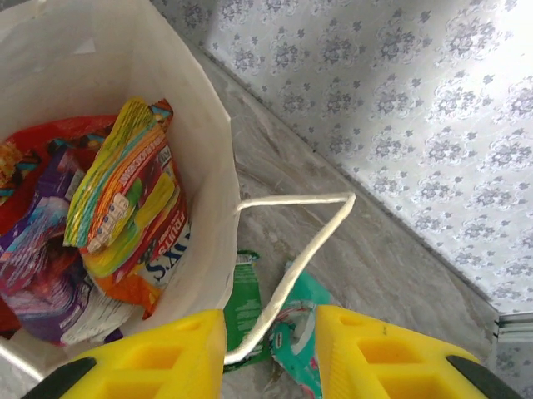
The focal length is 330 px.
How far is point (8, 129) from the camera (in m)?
0.215
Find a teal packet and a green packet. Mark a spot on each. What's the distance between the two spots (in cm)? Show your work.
Teal packet: at (293, 328), depth ~ 40.9 cm
Green packet: at (243, 307), depth ~ 40.1 cm
Difference across the image ~ 6.9 cm
Depth difference = 40.9 - 40.1 = 0.8 cm
Distance = sqrt(difference across the image**2 + depth difference**2) = sqrt(6.9**2 + 0.8**2) = 6.9 cm
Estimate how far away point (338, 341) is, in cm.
7.0
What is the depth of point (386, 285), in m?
0.568
